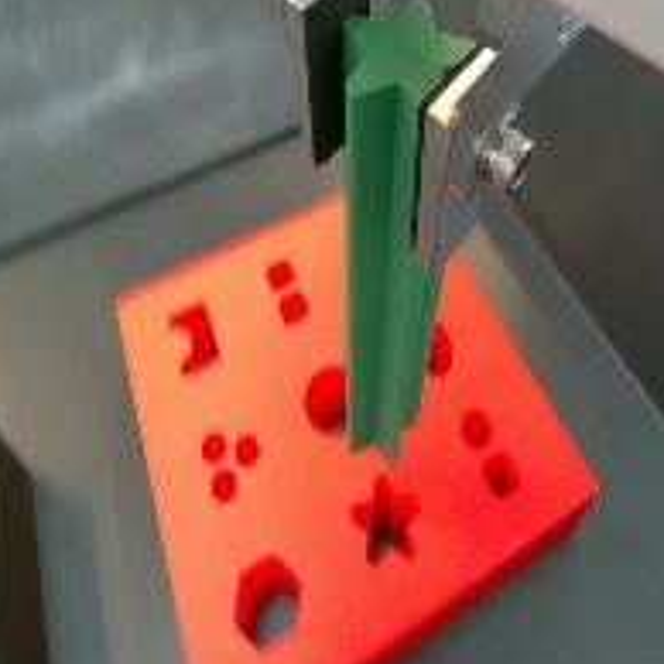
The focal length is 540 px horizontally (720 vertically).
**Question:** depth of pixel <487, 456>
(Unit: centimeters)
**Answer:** Looking through the camera, pixel <487, 456> is about 31.1 centimeters away.

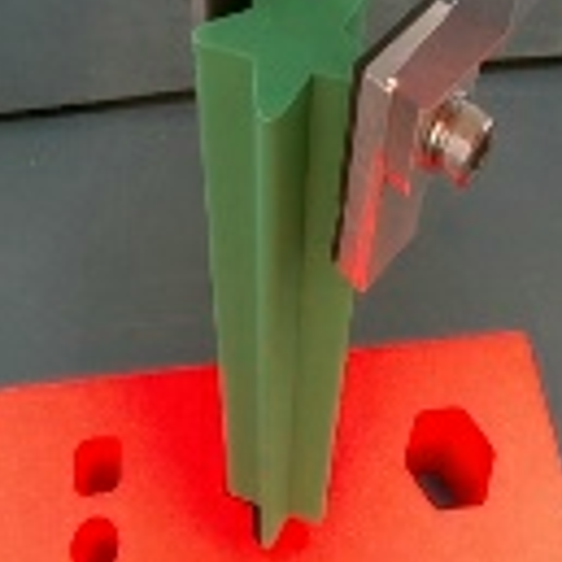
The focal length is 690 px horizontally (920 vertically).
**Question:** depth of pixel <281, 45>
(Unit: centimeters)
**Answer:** Looking through the camera, pixel <281, 45> is about 12.5 centimeters away.

